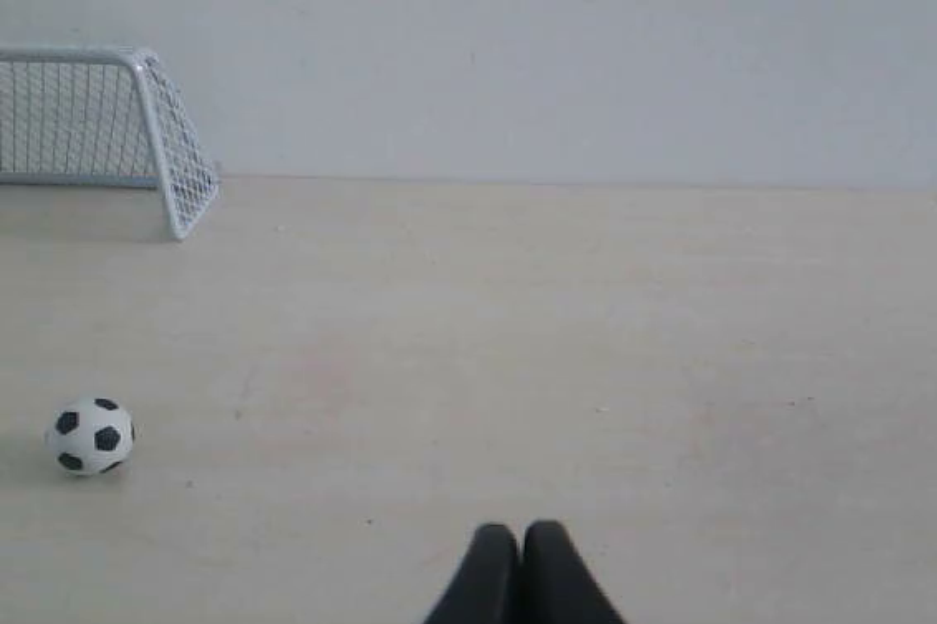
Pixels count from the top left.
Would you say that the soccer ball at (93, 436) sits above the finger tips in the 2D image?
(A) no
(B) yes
B
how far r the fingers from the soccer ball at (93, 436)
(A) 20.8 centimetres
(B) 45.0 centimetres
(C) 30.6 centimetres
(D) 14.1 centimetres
C
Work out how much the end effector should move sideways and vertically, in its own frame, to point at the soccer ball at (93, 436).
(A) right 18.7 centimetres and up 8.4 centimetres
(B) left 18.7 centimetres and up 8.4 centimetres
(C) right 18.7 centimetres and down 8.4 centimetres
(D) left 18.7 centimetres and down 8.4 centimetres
D
